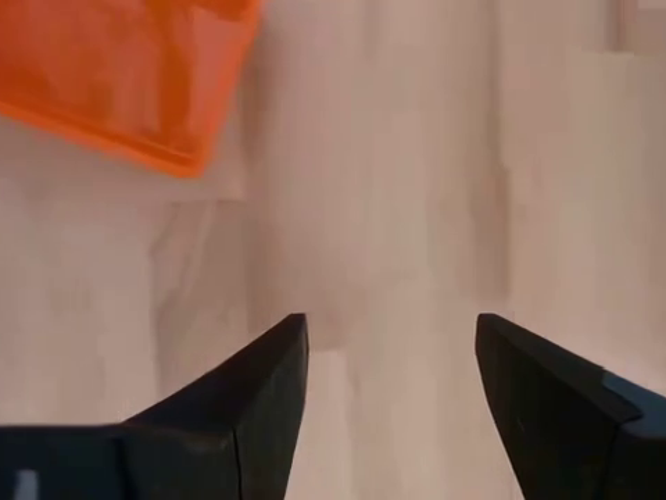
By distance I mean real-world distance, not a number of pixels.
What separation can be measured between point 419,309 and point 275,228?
0.084m

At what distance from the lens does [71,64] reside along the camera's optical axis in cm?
21.2

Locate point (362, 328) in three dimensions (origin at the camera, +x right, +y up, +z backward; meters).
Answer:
(0.016, -0.040, -0.230)

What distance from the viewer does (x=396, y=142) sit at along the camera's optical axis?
0.761 feet

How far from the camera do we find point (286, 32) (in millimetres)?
225

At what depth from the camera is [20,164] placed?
0.211 meters

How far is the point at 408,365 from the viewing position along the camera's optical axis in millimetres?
233

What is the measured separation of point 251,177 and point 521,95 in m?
0.150

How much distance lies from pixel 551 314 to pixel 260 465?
0.713 ft

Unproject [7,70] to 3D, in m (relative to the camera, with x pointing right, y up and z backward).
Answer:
(-0.144, 0.080, -0.209)

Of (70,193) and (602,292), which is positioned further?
(602,292)

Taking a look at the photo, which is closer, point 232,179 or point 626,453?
point 626,453

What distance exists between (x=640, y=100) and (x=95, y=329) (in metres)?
0.314

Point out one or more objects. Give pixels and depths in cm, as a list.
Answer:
- orange basket [97,70]: 21.3 cm

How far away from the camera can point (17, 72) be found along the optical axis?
0.209 metres

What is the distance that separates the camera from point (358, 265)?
230 millimetres

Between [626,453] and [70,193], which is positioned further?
[70,193]

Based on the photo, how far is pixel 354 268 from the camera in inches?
9.03
